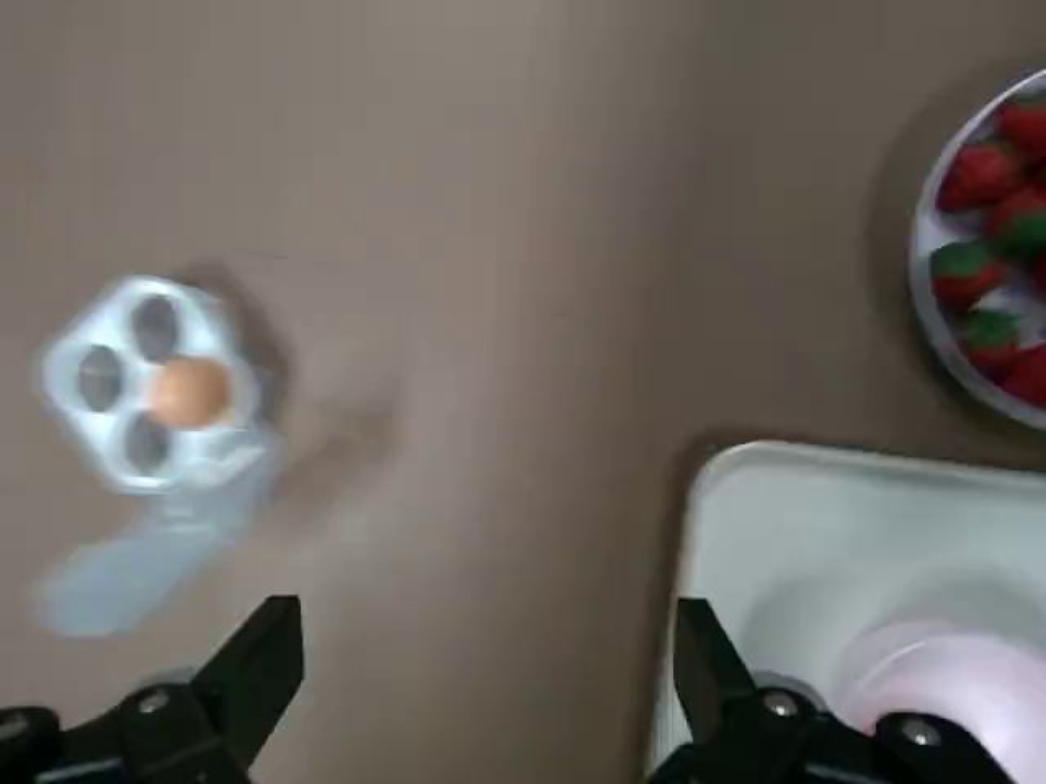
Is the width of the brown egg over 80mm? Reply YES or NO.
NO

To be centred horizontally in the shot, must the small egg carton at (143, 322) move to the right or to the left?
right

Does the brown egg have to shift right or left so it's in the horizontal middle of the photo?
right

